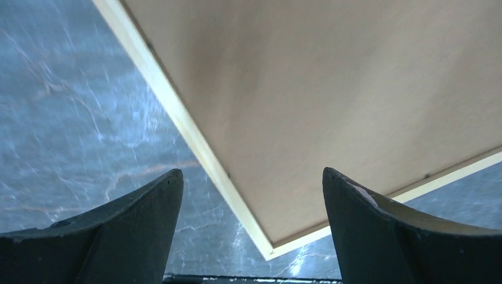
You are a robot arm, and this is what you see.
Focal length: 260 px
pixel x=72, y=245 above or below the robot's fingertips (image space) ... below
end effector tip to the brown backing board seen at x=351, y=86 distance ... 14.5 centimeters
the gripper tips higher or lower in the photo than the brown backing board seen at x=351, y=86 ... lower
